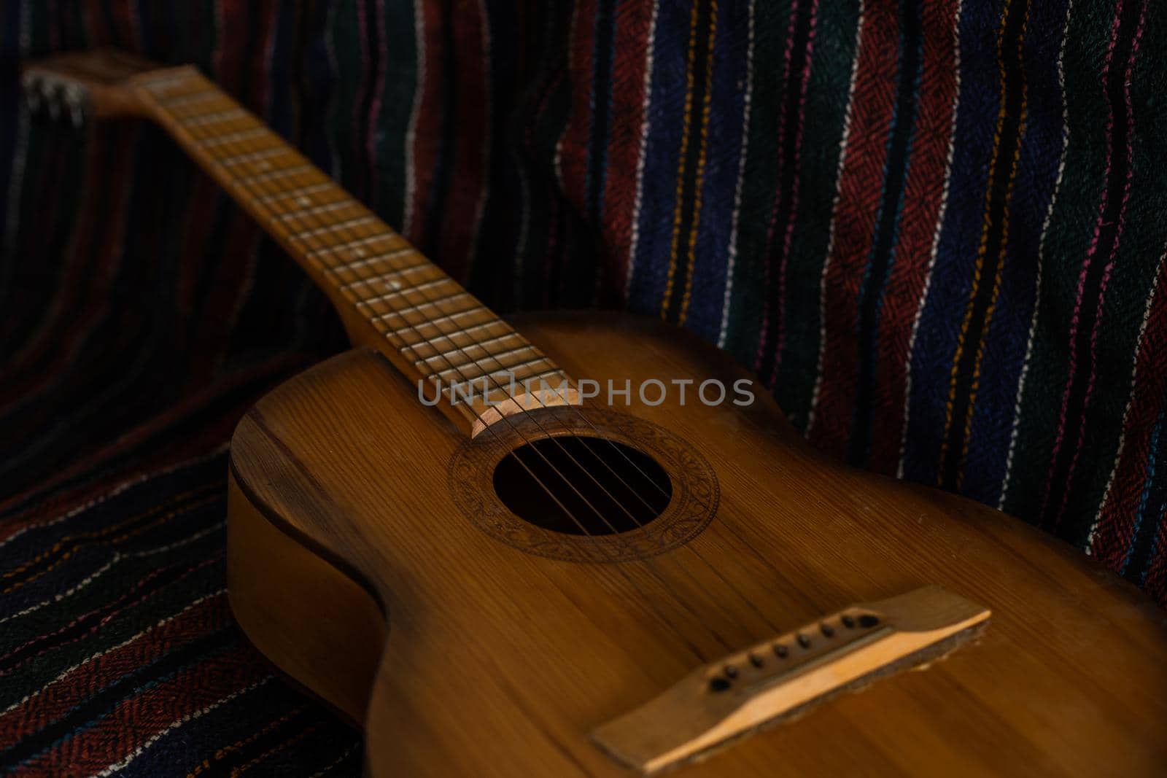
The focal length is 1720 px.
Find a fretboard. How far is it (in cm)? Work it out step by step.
Pixel: (359, 259)
Opposite edges: (149, 74), (534, 406)
Size in the image = √((534 − 149)² + (406 − 74)²) = 508 px
Actual size ≈ 31.1 cm
Depth = focal length × actual size ÷ size in the image = 1720 × 31.1 ÷ 508 = 105.3 cm
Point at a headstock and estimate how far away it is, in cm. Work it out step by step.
Pixel: (85, 84)
Opposite edges: (22, 87), (163, 69)
Size in the image = √((163 − 22)² + (87 − 69)²) = 142 px
Actual size ≈ 10.1 cm
Depth = focal length × actual size ÷ size in the image = 1720 × 10.1 ÷ 142 = 122.3 cm
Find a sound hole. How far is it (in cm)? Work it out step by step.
Pixel: (583, 484)
Opposite edges: (494, 477), (671, 493)
Size in the image = √((671 − 494)² + (493 − 477)²) = 178 px
Actual size ≈ 10.1 cm
Depth = focal length × actual size ÷ size in the image = 1720 × 10.1 ÷ 178 = 97.6 cm
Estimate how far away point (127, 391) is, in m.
1.251
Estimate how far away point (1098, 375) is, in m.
0.968
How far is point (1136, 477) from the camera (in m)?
0.955
